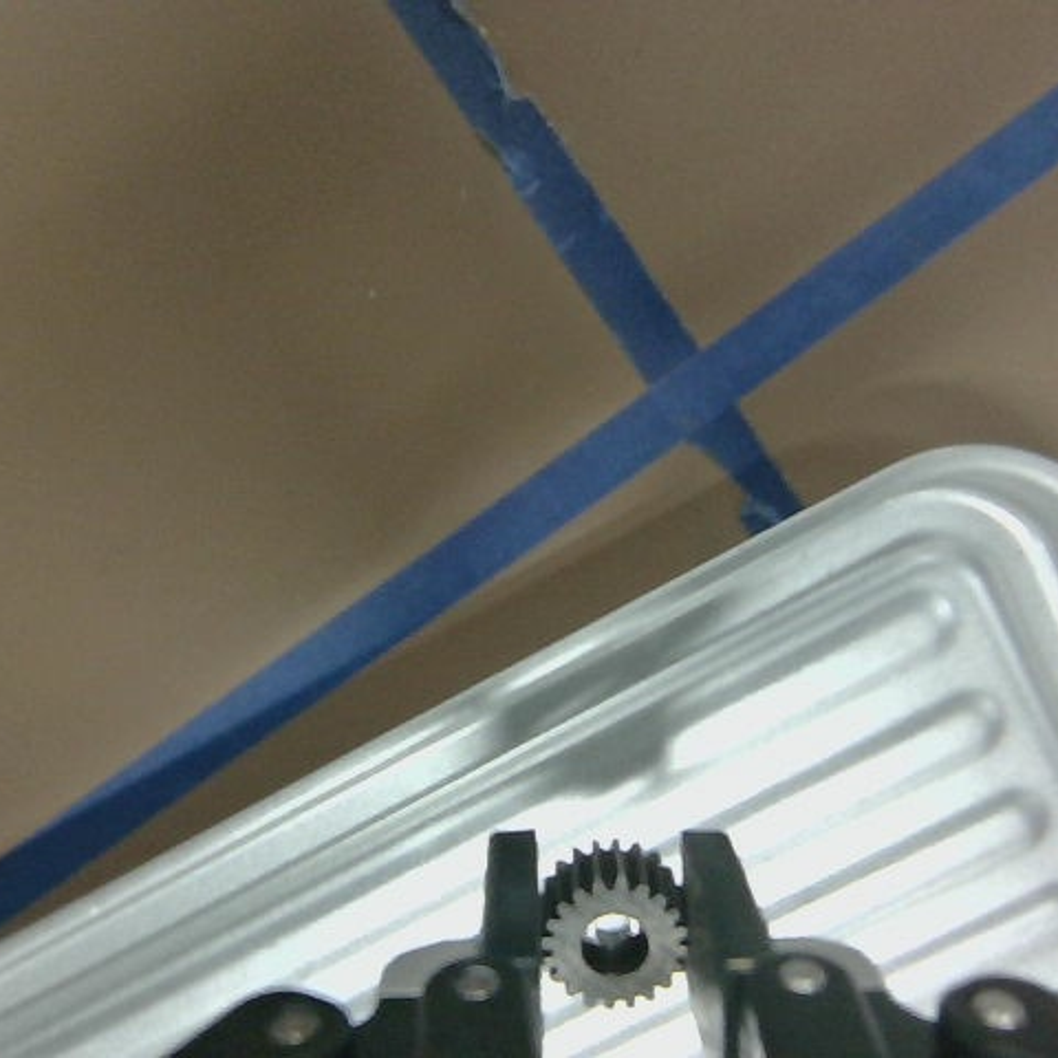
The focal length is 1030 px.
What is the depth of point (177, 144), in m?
0.16
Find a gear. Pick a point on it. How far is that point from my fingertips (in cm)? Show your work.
Where the fingertips would meet: at (608, 898), depth ≈ 16.0 cm
Gear: at (613, 924), depth ≈ 14.0 cm
Ahead = object depth - fingertip depth = 14.0 - 16.0 = -2.0 cm
Right of the fingertips ≈ -0.1 cm
Down from the fingertips ≈ -0.4 cm
Straight-line distance = sqrt(ahead^2 + right^2 + down^2) = sqrt((-2.0)^2 + (-0.1)^2 + (-0.4)^2) = 2.0 cm
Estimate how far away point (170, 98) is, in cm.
15.5
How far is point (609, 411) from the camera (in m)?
0.17
